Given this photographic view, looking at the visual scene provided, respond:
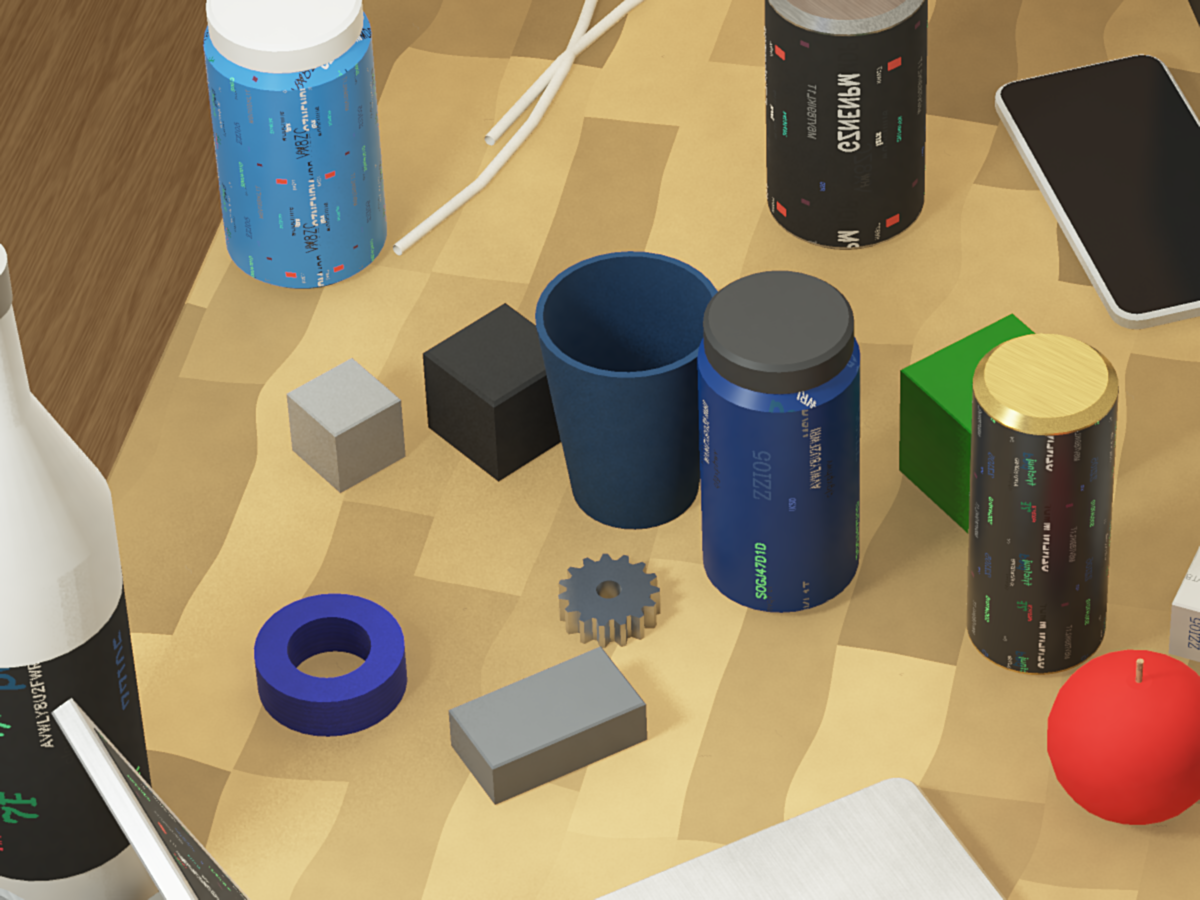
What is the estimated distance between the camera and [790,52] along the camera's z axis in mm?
2002

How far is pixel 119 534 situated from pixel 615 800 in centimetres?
24.4

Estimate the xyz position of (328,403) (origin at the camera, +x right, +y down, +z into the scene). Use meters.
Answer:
(-0.107, -0.018, 1.962)

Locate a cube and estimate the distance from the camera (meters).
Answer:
(346,425), 1.953 meters

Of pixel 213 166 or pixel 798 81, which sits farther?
pixel 213 166

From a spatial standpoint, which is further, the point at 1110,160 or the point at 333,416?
the point at 1110,160

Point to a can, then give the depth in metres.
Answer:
[1041, 503], 1.820 metres

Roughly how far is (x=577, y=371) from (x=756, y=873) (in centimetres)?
21.1

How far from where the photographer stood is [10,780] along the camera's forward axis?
5.706 feet

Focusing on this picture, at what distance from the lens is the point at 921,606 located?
191.7 cm

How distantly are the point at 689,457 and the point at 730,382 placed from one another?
0.10 metres

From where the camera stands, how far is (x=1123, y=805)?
1802 mm

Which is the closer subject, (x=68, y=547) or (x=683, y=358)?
(x=68, y=547)

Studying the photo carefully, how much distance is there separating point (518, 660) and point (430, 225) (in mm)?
252

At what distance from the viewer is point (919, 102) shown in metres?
2.03

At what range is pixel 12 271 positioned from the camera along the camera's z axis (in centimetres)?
309.6

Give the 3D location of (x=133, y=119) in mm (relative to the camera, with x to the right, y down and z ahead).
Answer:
(-300, -212, 3199)

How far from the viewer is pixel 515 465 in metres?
1.97

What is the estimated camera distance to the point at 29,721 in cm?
171.9
